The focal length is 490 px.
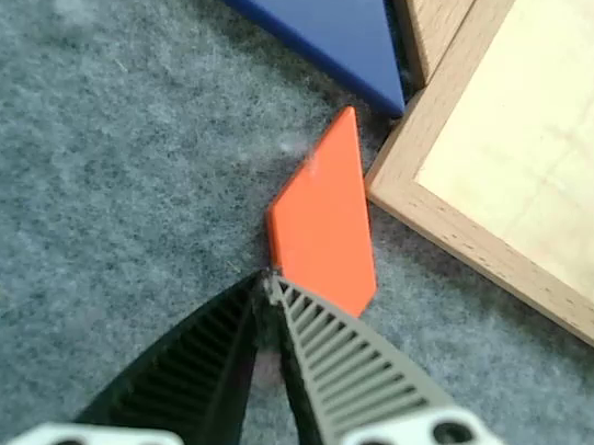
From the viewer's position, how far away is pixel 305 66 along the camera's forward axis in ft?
0.42

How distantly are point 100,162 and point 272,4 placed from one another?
55mm

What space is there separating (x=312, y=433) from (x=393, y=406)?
14 mm

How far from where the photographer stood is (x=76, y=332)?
11.8 centimetres

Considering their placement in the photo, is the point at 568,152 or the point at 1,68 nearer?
the point at 1,68

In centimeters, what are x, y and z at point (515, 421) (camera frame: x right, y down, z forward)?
(6.4, 5.8, 14.7)

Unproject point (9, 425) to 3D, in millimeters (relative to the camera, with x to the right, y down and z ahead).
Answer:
(-67, 47, 116)

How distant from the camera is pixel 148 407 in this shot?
3.31 inches

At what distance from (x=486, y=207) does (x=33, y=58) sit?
0.390 ft

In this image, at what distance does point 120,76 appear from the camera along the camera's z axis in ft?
0.38

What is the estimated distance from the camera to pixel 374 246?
5.31 inches

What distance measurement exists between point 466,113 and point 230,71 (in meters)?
0.06

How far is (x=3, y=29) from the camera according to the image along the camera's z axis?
4.30 inches

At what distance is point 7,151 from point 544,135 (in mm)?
138

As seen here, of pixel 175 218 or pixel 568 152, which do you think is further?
pixel 568 152

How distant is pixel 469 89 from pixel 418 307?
0.06 metres

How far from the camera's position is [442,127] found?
12.7 centimetres

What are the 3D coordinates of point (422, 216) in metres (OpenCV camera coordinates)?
(0.032, -0.002, 0.127)

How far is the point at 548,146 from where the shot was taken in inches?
5.57

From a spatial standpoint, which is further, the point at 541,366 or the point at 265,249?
the point at 541,366

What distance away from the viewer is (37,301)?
0.379 ft
